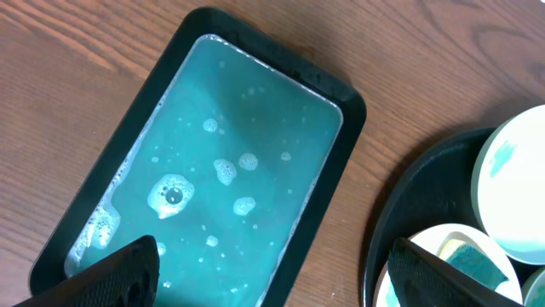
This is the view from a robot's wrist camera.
Input: Calculate the distance from the point at (74, 123) to the point at (467, 107). Report lengths in centimetres. No need to be exact.
Output: 43 cm
Input: Given the point at (415, 225) and the point at (204, 14), return the one farther from the camera.
Output: the point at (415, 225)
Input: Say which is more distant from the camera: the point at (74, 123) or the point at (467, 107).
Output: the point at (467, 107)
Input: How much is the distance from the point at (126, 181) to the point at (377, 175) in centimetres? No need to be exact.
Output: 25 cm
Input: Would the point at (451, 239) be farther from the viewpoint than the point at (126, 181)?
Output: yes
